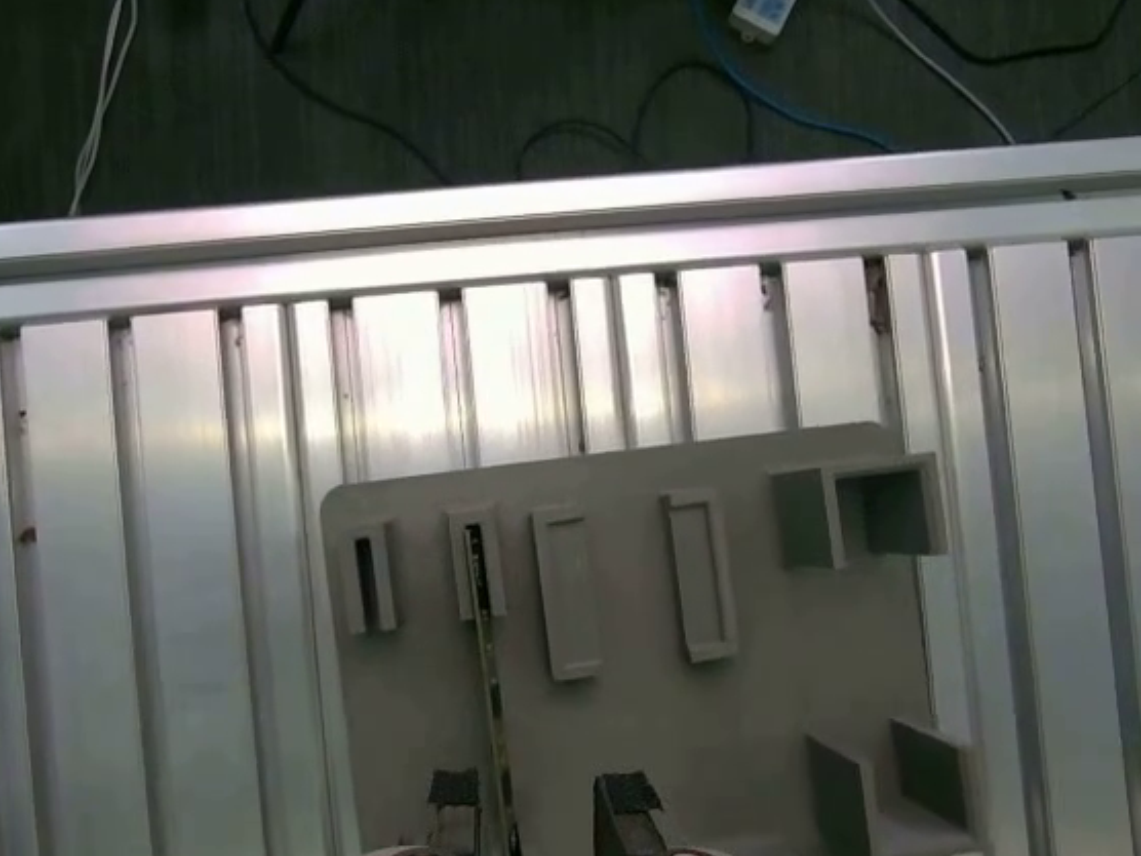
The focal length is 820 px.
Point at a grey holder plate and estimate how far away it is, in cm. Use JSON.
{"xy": [670, 649], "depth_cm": 28.6}
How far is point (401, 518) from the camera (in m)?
0.285
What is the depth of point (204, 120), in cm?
112.0
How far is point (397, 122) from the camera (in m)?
1.130
